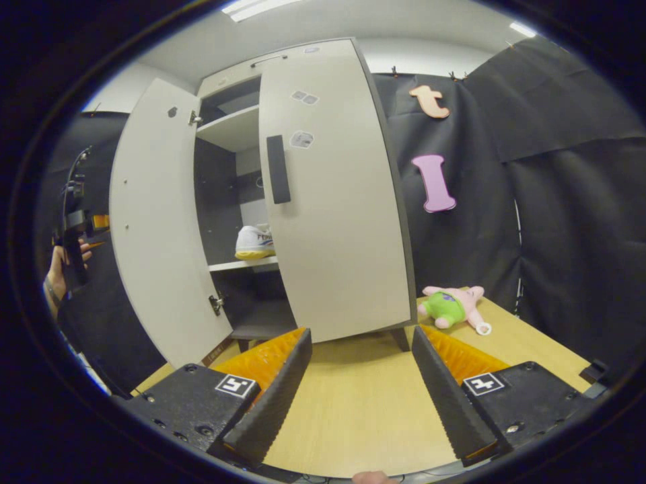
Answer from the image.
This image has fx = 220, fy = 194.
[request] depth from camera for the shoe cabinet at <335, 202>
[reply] 41.0cm.
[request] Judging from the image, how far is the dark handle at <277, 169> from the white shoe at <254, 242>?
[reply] 17.9cm.
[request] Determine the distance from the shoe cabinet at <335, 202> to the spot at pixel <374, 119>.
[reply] 23.2cm.
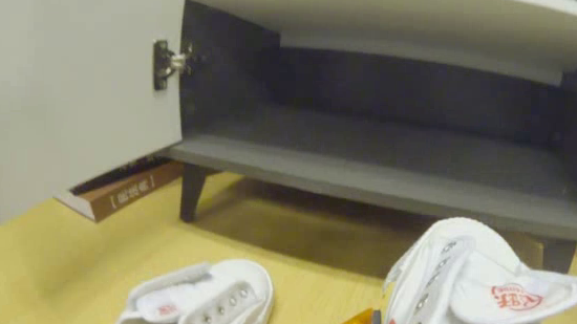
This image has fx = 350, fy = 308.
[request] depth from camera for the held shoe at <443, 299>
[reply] 10.5cm.
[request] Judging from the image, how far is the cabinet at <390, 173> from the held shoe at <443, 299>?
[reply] 20.7cm.
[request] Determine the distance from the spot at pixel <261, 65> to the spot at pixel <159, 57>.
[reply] 22.9cm.
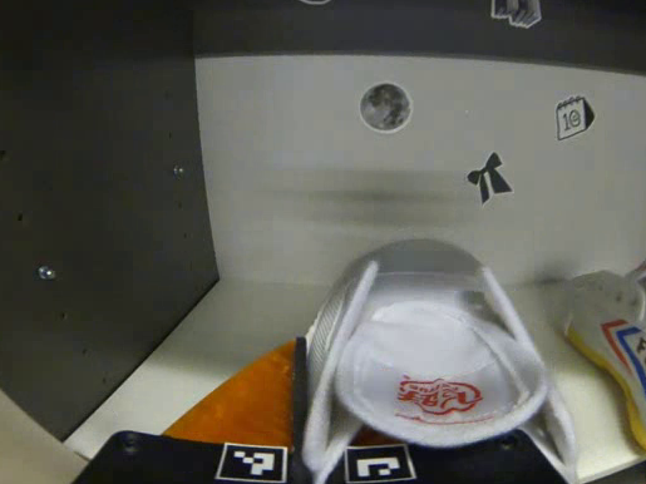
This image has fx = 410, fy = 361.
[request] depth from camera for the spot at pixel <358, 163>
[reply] 30.8cm.
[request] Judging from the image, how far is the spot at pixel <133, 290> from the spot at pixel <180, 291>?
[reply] 7.1cm.
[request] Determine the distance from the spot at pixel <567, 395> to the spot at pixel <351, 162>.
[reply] 25.5cm.
